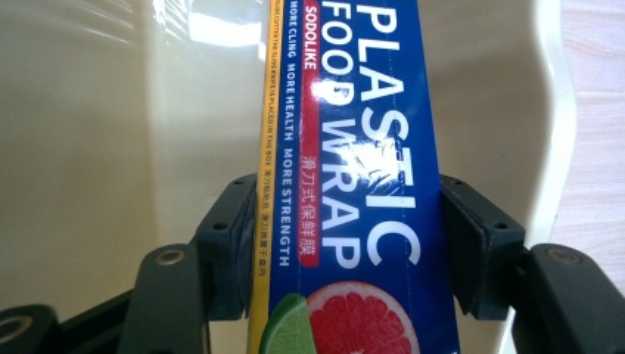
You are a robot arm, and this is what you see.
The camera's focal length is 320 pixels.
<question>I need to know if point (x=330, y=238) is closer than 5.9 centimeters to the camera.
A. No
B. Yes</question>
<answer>A</answer>
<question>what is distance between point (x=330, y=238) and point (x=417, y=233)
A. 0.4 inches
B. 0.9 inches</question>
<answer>B</answer>
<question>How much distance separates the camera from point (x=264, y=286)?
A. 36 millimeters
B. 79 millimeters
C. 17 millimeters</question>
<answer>B</answer>
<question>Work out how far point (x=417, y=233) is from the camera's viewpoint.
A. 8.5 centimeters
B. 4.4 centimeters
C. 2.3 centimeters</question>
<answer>A</answer>
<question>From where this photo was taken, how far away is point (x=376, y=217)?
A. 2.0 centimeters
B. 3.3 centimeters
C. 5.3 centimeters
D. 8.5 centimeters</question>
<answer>D</answer>
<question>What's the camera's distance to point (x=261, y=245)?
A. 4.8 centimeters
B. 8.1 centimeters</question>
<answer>B</answer>
